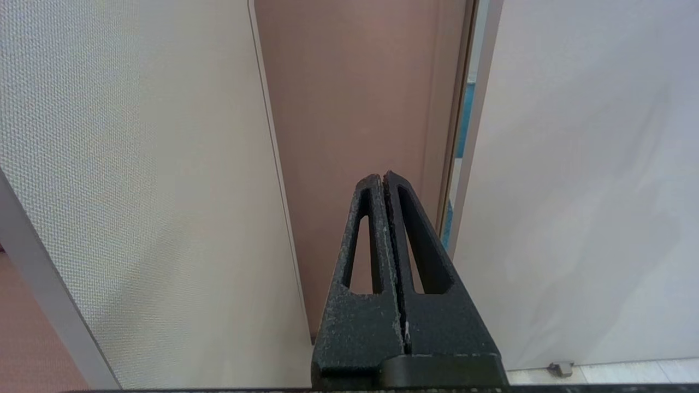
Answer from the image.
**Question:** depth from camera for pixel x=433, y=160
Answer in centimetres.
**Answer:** 64.7 centimetres

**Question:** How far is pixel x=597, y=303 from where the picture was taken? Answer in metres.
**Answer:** 0.727 metres

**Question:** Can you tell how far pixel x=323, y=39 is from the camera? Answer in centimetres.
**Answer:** 53.4 centimetres

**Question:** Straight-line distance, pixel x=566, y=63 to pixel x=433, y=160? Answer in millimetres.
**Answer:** 254 millimetres

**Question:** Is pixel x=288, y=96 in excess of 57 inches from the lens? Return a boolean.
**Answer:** false

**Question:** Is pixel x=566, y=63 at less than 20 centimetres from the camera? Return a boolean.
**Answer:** false

